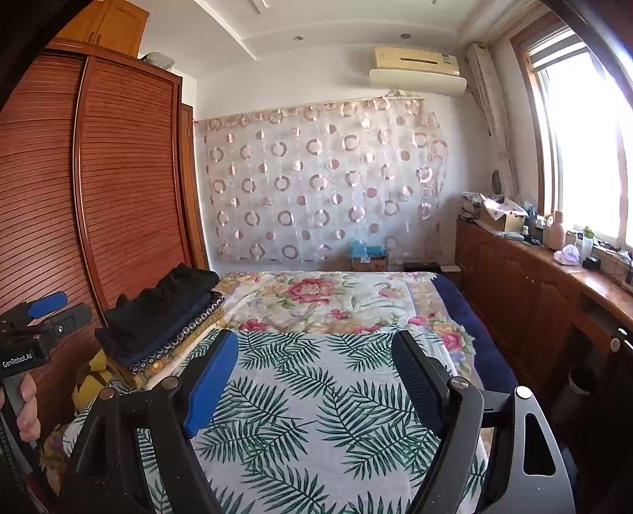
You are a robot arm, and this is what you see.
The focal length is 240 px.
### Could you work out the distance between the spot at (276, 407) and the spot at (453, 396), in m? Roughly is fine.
0.36 meters.

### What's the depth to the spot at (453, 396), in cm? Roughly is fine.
7 centimeters.

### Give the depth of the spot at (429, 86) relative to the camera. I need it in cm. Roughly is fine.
147 centimeters.

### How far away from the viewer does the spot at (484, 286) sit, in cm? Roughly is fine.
149 centimeters.

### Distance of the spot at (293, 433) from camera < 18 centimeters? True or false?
False.

